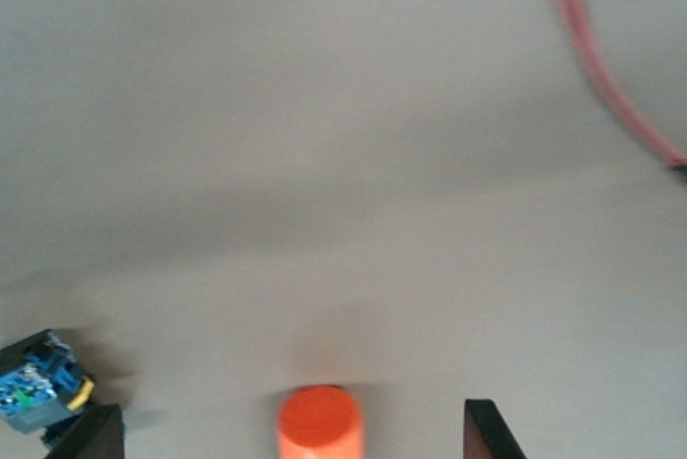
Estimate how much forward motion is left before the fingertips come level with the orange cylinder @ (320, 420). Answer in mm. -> The orange cylinder @ (320, 420) is 146 mm ahead.
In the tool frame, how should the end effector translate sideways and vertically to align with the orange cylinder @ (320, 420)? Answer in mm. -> You'd move 3 mm right and 74 mm down.
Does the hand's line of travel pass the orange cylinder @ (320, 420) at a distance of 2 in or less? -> Nope
